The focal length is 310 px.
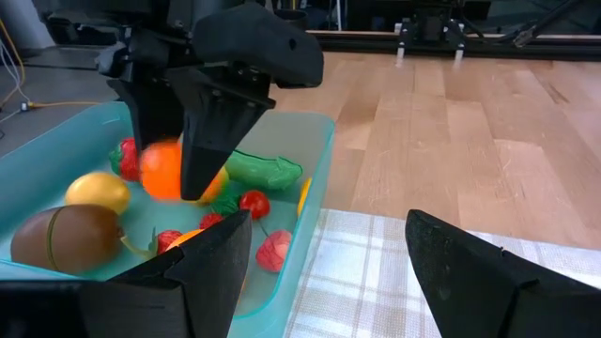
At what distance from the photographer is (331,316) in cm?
18.8

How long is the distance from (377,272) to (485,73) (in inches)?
18.36

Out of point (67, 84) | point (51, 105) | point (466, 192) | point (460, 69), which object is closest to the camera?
point (466, 192)

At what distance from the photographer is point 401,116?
1.339 ft

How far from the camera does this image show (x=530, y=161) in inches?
12.46

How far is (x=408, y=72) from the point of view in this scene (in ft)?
1.756

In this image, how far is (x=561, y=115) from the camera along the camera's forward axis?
15.45 inches

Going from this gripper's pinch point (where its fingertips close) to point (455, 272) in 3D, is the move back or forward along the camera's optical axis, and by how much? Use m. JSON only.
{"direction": "back", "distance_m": 0.034}

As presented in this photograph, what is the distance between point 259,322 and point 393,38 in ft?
2.146

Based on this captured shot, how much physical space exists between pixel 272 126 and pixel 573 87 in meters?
0.478

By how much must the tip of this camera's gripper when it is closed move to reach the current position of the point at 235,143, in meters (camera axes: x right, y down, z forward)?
(-0.052, -0.037, 0.080)

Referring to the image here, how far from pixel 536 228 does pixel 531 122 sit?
201mm

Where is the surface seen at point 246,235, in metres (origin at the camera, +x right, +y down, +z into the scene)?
(-0.018, 0.020, 0.098)

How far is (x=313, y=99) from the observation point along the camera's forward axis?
1.529 feet

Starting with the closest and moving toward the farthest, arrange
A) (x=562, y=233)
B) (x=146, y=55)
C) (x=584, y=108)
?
(x=146, y=55) → (x=562, y=233) → (x=584, y=108)

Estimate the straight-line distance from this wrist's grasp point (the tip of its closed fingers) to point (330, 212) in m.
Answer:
0.153

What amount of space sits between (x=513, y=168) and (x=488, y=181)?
39 mm

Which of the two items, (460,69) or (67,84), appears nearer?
(460,69)

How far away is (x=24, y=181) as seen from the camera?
0.258 meters

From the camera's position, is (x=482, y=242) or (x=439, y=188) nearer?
(x=482, y=242)

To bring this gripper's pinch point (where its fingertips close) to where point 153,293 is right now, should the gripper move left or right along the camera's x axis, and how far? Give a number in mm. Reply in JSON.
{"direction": "left", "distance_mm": 35}

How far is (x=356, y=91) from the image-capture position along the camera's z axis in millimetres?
481

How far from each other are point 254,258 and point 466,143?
27.4cm

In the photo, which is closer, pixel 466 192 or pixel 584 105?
pixel 466 192

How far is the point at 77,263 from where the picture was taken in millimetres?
203

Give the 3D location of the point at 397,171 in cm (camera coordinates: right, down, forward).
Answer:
(9.8, -0.1, 31.5)

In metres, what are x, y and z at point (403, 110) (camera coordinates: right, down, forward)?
(0.139, -0.086, 0.423)
